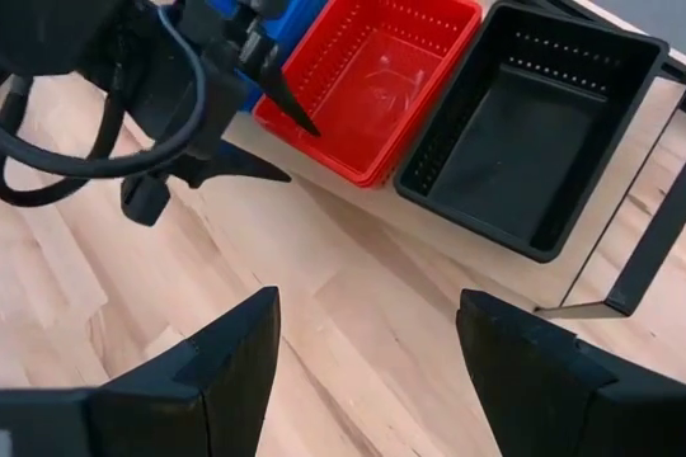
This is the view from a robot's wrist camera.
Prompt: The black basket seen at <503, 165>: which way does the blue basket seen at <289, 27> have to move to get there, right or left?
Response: right

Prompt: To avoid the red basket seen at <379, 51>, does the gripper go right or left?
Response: left

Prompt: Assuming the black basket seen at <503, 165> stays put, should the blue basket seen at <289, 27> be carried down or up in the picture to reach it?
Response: down

